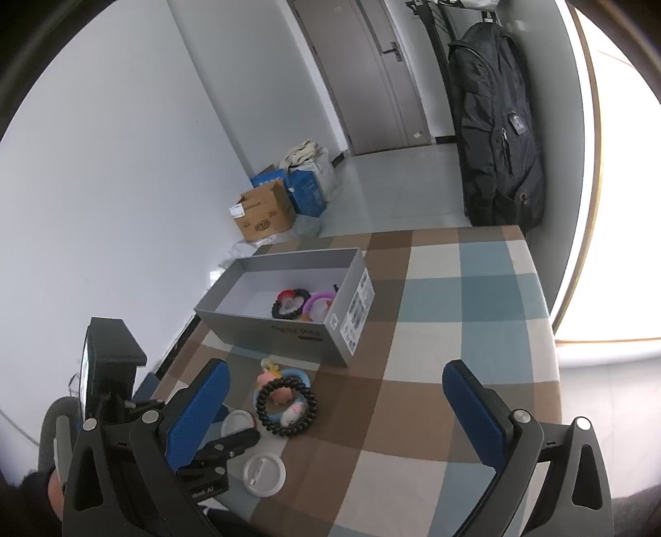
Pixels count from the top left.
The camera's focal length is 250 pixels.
- Camera-to-spot at x=212, y=355 range? (Unit: m) Use a full sentence.
- The spot at x=212, y=355 appears at a camera distance of 0.29 m.
- Give me the range from the camera to the spot at x=217, y=124. (Unit: m) Use a full sentence.
- Measured from the camera, the spot at x=217, y=124 is 1.07 m away.
- From this vantage point, how far off is the spot at x=330, y=179? (Unit: m) Use a full sentence.
- The camera sees the spot at x=330, y=179 at a depth of 1.61 m.
- closer one? the spot at x=543, y=369 / the spot at x=348, y=176
Use a full sentence.
- Between the spot at x=543, y=369 and the spot at x=348, y=176, the lens is nearest to the spot at x=543, y=369.
